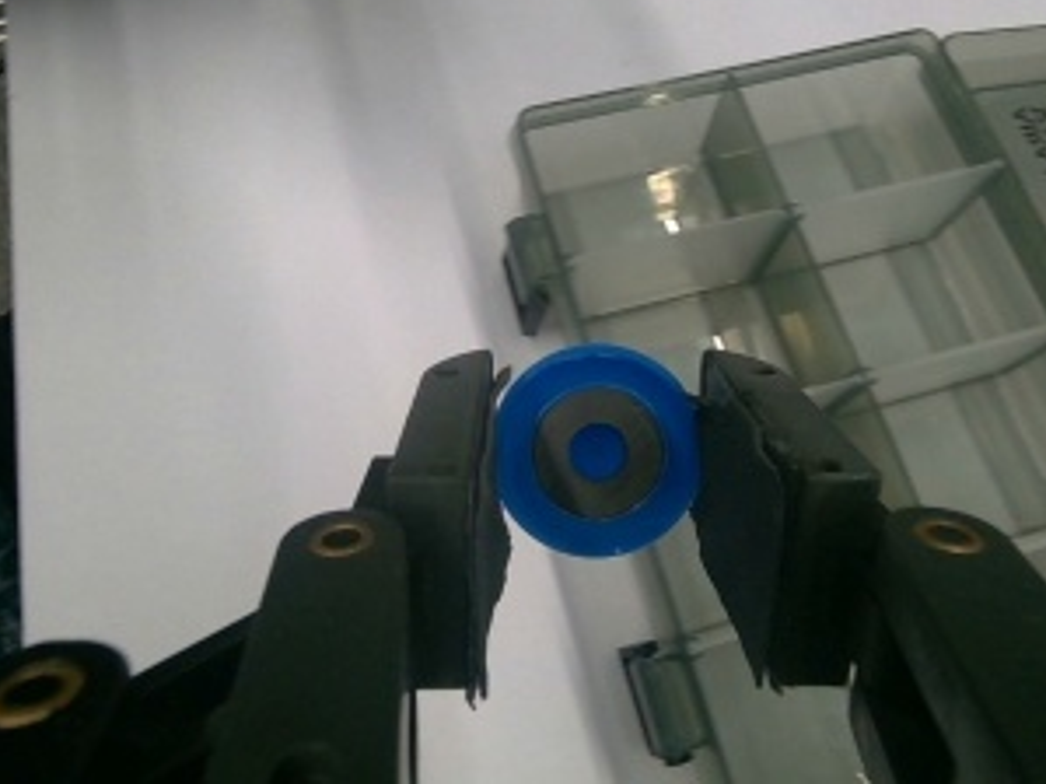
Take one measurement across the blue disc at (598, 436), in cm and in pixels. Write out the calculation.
Real size ≈ 2.7 cm
Edge pixels: (598, 344), (598, 554)
Apparent size = 554 - 344 = 210 px
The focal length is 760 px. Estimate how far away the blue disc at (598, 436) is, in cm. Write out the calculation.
Depth = focal length * real size / apparent size = 760 * 2.7 / 210 = 9.8 cm
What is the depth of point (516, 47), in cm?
26.9
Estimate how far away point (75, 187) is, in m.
0.247
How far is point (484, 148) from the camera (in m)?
0.254
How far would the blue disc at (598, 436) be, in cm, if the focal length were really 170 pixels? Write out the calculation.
Depth = focal length * real size / apparent size = 170 * 2.7 / 210 = 2.2 cm
